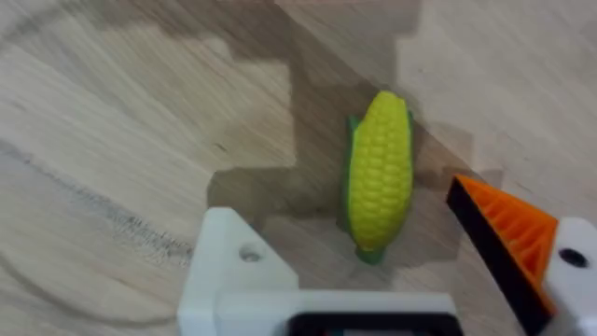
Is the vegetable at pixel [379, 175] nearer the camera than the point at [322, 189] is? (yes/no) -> yes
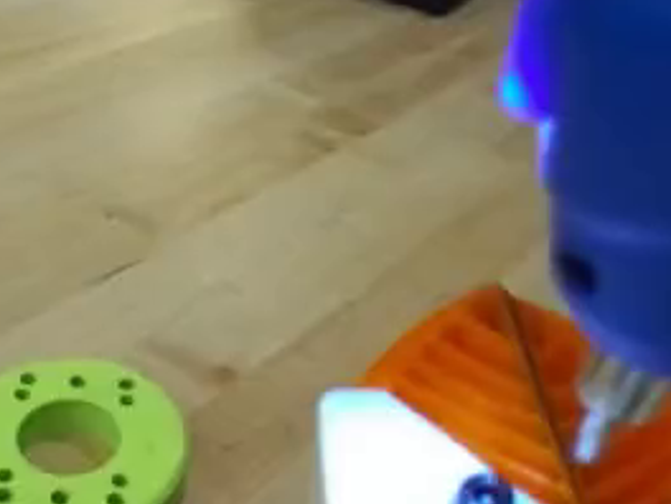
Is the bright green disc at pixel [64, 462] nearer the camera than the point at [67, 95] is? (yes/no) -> yes
